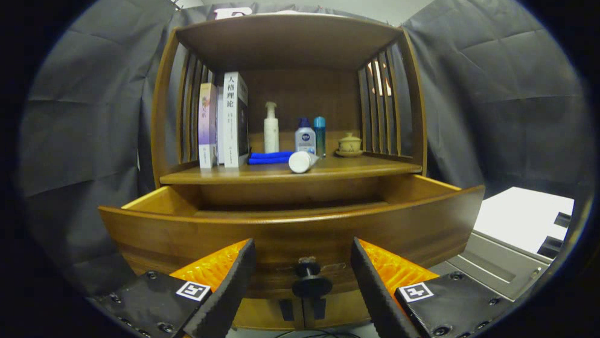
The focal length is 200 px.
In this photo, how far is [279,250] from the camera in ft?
0.50

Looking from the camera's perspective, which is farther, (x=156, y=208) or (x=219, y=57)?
(x=219, y=57)

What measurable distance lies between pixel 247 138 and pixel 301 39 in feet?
1.22

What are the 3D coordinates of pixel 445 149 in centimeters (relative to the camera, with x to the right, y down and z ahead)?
(82.3, -12.5, 89.5)

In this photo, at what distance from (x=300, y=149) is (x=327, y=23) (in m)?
0.40

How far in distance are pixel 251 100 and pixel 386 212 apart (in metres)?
0.63

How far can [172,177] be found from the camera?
1.074 ft

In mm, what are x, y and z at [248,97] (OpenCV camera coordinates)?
(-181, -284, 636)

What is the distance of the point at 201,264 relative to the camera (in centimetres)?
10.1

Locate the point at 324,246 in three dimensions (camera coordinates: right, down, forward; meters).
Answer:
(0.020, 0.075, 0.155)

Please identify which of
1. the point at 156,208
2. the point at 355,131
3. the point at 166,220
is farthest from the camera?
the point at 355,131

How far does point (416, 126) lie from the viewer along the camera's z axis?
36.4 cm

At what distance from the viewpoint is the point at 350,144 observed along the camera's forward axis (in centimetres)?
58.1

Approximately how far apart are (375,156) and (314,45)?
422mm

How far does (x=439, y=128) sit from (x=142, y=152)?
1.58 meters

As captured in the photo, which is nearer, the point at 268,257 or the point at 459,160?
the point at 268,257

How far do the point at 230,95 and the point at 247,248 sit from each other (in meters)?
0.42

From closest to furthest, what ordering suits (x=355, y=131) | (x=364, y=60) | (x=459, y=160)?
(x=364, y=60) → (x=355, y=131) → (x=459, y=160)

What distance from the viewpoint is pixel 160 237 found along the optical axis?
0.480 ft

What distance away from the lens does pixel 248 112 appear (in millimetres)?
642

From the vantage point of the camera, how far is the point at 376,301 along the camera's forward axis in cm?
7.2

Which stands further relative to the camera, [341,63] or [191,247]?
[341,63]

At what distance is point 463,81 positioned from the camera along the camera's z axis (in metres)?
0.74
